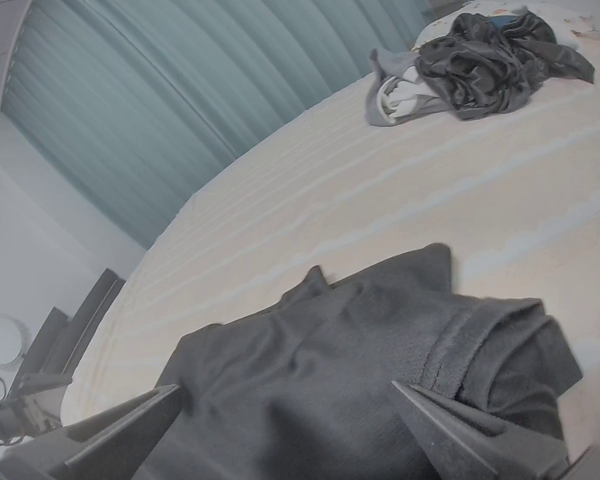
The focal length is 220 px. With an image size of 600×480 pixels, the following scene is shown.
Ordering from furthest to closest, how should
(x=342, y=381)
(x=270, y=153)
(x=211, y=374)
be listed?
(x=270, y=153) → (x=211, y=374) → (x=342, y=381)

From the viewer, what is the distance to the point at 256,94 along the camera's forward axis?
4.386 ft

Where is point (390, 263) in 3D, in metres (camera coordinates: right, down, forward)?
(0.061, 0.015, 0.146)

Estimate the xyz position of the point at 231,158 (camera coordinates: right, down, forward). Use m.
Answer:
(-0.500, -0.623, 1.617)

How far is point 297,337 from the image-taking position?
0.143 meters

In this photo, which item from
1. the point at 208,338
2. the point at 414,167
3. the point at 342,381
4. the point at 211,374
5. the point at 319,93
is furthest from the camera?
the point at 319,93

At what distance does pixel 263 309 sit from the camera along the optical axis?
0.202 m

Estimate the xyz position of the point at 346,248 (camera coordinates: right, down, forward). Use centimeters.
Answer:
(4.2, 0.7, 20.2)

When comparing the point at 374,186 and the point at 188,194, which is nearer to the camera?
the point at 374,186

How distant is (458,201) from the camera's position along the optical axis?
16.5 centimetres

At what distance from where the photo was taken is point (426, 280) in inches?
4.81

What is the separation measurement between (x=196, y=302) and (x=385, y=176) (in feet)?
0.996

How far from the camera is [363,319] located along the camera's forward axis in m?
0.125

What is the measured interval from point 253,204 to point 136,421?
43.4 centimetres

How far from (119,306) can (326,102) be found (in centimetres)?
119.7

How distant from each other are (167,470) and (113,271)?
2.548 meters

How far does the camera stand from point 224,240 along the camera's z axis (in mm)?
404

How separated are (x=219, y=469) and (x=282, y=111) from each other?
1644 mm

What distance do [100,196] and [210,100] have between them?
154.7 centimetres

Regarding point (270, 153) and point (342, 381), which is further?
point (270, 153)

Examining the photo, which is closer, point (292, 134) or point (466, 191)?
point (466, 191)

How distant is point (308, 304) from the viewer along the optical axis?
0.517 feet

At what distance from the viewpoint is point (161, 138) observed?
149.3 cm
